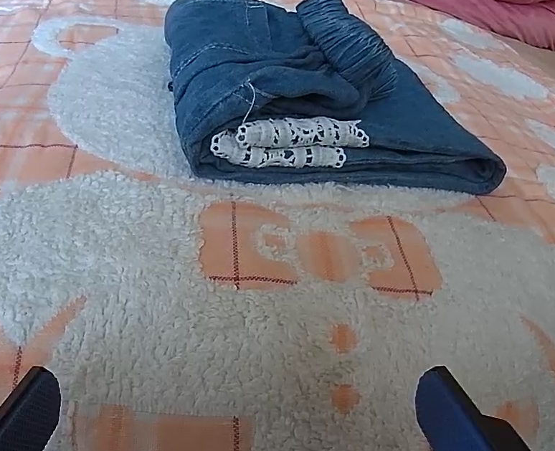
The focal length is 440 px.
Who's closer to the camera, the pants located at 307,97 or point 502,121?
the pants located at 307,97

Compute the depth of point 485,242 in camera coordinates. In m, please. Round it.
about 0.21 metres

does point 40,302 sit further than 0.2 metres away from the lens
no

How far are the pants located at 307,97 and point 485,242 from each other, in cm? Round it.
about 12 centimetres

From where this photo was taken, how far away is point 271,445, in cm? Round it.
about 13 centimetres

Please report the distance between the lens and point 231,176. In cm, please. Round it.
about 21 centimetres

